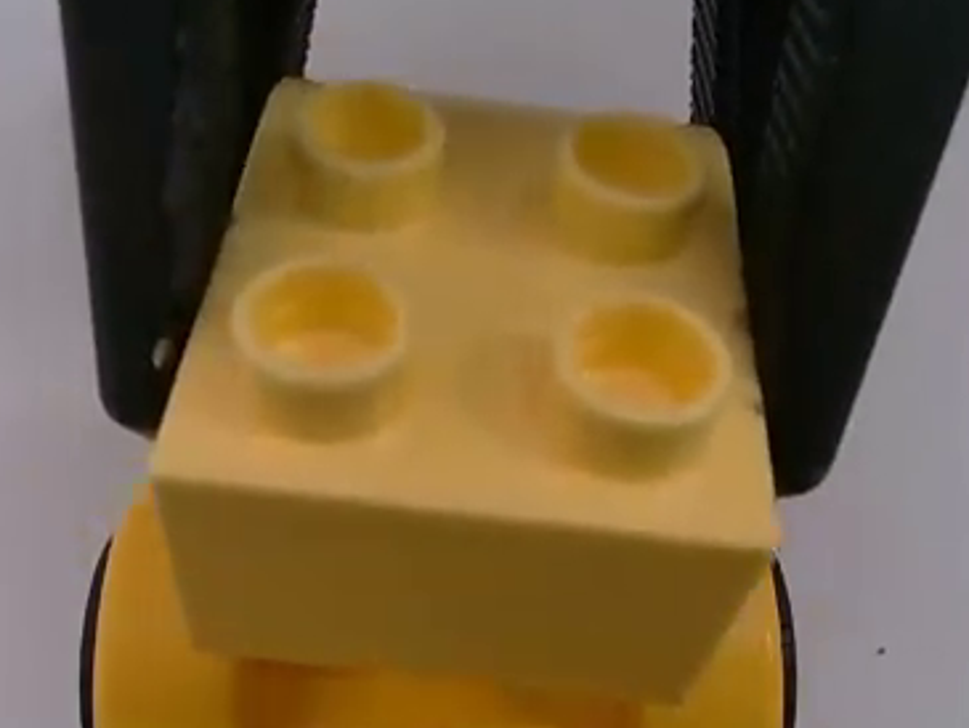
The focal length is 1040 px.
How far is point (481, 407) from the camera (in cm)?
5.5
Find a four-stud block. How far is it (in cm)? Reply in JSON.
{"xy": [476, 357], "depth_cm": 5.7}
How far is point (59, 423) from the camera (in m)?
0.136
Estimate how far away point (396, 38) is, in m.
0.197
